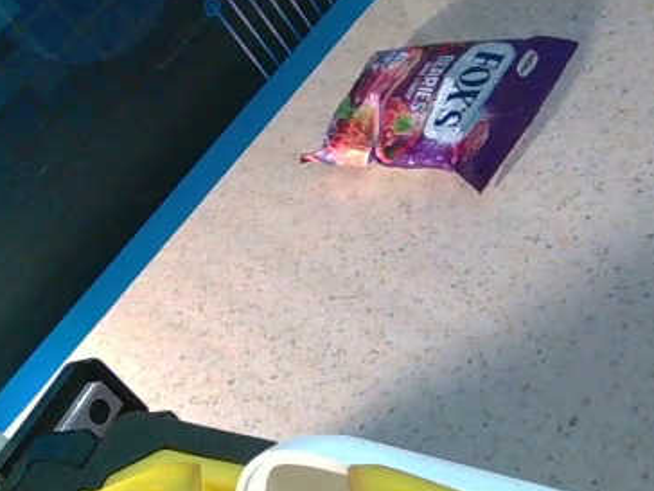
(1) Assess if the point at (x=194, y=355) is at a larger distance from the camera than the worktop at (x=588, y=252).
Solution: Yes
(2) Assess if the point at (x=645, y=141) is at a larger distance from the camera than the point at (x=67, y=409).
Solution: Yes
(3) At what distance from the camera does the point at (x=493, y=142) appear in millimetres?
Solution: 454 millimetres
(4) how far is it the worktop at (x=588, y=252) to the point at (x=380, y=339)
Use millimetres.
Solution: 124 millimetres
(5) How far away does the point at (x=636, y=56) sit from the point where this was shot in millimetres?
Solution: 454 millimetres
